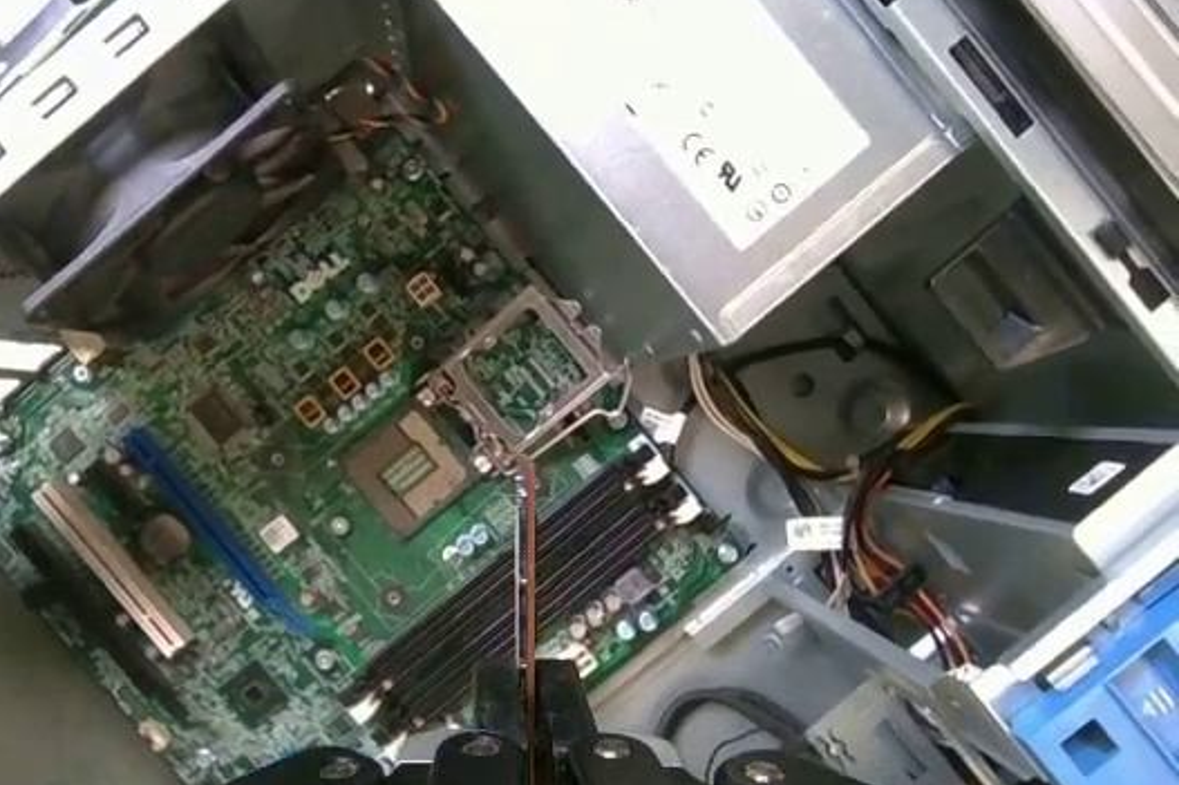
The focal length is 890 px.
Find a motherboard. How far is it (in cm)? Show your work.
Pixel: (251, 508)
Edges: (112, 696), (579, 323)
Size in the image = √((579 − 112)² + (696 − 323)²) = 598 px
Actual size ≈ 24.6 cm
Depth = focal length × actual size ÷ size in the image = 890 × 24.6 ÷ 598 = 36.6 cm
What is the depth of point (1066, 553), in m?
0.231
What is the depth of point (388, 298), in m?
0.361
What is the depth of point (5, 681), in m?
0.328
